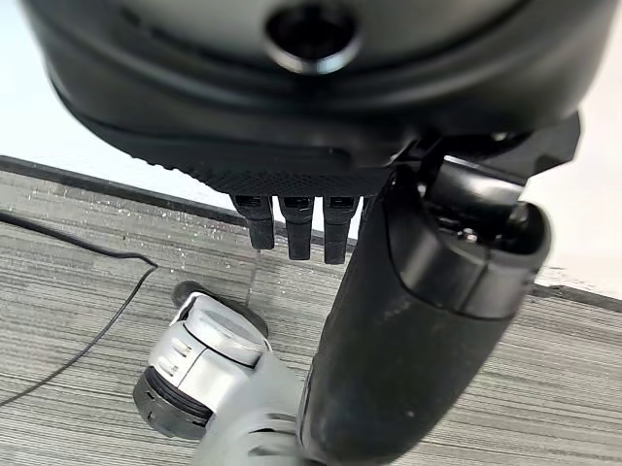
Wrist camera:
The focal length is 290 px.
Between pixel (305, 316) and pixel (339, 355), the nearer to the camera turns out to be pixel (339, 355).
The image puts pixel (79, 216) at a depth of 533 mm.
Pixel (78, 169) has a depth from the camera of 542 mm.
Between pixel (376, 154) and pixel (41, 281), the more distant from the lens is pixel (41, 281).
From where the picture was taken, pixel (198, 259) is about 562 mm away.
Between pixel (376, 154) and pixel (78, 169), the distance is 678 mm.
